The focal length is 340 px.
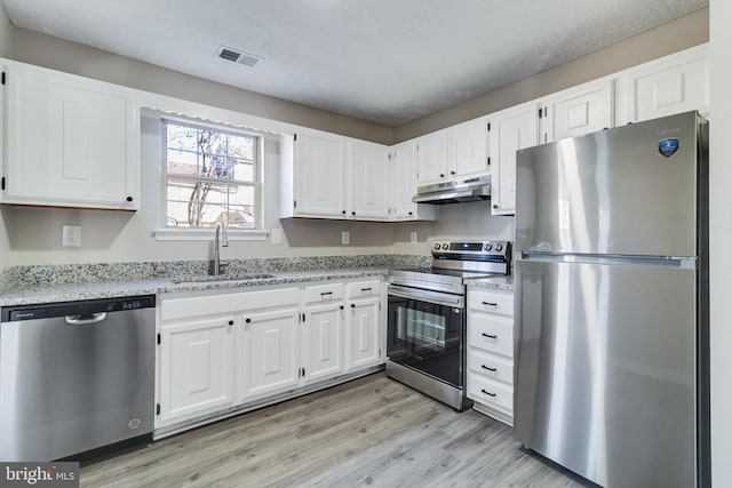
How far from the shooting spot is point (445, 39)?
2234mm

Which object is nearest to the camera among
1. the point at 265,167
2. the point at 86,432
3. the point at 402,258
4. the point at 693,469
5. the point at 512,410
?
the point at 693,469

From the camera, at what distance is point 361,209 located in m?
3.41

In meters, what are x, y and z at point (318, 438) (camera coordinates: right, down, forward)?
(-0.29, 1.21, 2.14)

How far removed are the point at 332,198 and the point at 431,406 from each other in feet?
6.33

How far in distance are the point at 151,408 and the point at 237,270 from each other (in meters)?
1.16

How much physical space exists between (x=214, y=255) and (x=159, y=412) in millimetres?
1156

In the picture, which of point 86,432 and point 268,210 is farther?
point 268,210

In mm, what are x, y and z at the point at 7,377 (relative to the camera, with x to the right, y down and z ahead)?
(-1709, 638, 1640)

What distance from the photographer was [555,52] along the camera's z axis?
2400 millimetres

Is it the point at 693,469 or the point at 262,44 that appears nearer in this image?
the point at 693,469

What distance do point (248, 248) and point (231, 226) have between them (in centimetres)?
23

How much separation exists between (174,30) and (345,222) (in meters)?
2.11

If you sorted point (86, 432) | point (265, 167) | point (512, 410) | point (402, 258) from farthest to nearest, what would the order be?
1. point (402, 258)
2. point (265, 167)
3. point (512, 410)
4. point (86, 432)

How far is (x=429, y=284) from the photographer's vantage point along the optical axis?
2707 mm

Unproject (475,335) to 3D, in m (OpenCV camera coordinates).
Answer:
(0.77, 0.64, 2.42)

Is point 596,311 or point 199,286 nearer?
point 596,311

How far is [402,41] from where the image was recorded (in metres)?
2.27

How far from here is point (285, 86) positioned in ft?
9.58

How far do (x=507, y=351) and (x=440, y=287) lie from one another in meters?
0.64

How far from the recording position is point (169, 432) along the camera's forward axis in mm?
2135

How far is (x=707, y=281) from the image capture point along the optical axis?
142cm

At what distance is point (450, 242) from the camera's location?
10.7ft
